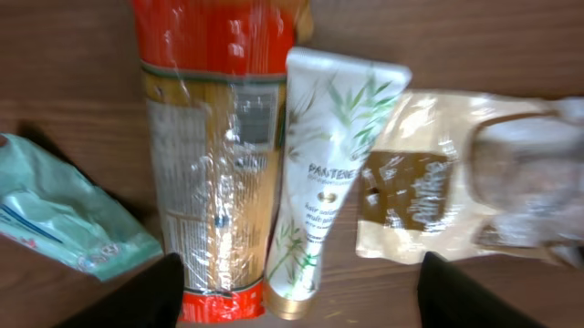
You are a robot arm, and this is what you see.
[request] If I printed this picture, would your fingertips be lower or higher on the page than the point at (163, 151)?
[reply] lower
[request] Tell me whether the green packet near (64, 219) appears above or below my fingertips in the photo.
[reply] above
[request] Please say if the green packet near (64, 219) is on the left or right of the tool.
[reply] left
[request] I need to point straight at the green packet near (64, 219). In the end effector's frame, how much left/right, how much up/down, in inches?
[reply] 6 inches left and 2 inches down
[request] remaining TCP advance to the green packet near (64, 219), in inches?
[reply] 4 inches
